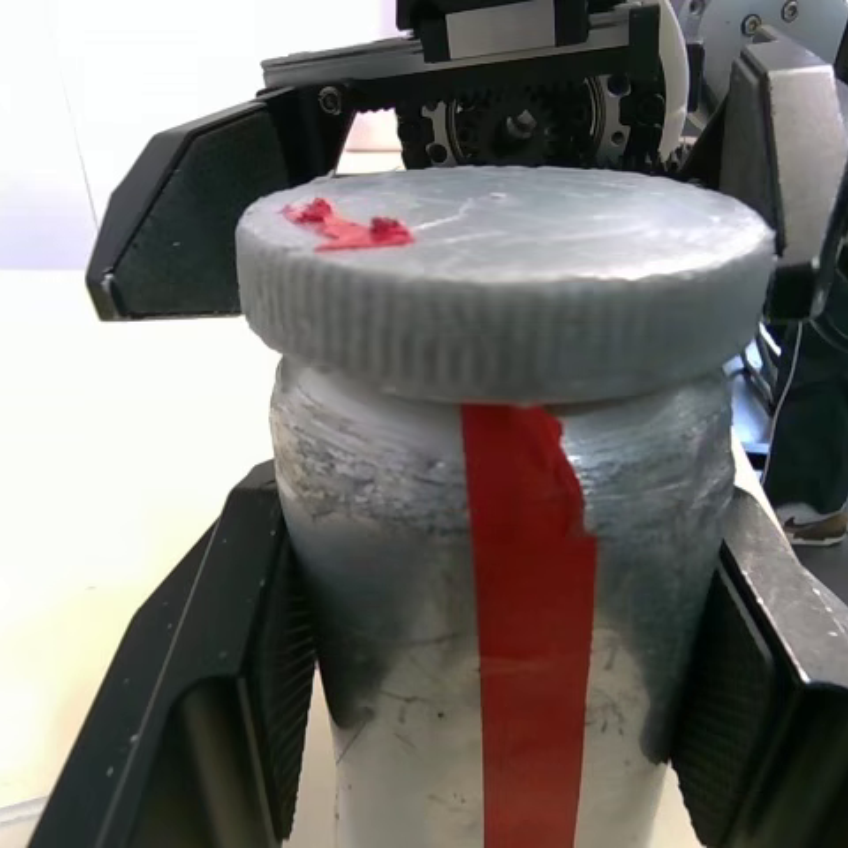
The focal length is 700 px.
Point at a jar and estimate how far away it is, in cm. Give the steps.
Location: (504, 654)
Edges: (285, 507), (725, 507)
Size in the image = 725 − 285 = 440 px
Real size ≈ 4.2 cm
Depth = focal length × real size / size in the image = 700 × 4.2 / 440 = 6.7 cm
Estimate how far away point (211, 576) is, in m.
0.067
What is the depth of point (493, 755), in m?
0.069
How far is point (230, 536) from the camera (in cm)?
7.1
